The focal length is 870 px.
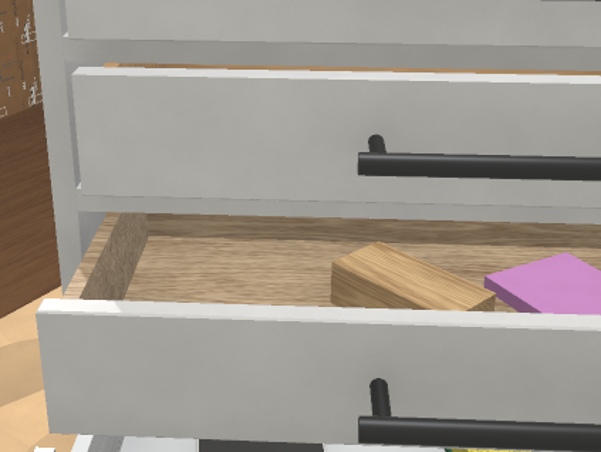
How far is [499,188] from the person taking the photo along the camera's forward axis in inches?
17.22

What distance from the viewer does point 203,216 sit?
57.5cm

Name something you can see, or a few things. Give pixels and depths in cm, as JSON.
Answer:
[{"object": "tile", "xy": [566, 289], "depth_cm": 51.2}]

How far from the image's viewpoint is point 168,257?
555 mm

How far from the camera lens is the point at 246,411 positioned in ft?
1.287

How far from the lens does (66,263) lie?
18.64 inches

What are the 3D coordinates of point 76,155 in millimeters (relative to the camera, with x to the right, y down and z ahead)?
(-118, -37, 453)

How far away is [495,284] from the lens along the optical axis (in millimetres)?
518

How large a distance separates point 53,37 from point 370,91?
0.515ft

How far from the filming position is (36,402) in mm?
574

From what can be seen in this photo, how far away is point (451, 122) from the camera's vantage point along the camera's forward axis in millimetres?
423

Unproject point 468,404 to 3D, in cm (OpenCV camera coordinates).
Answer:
(7.3, 7.8, 38.8)
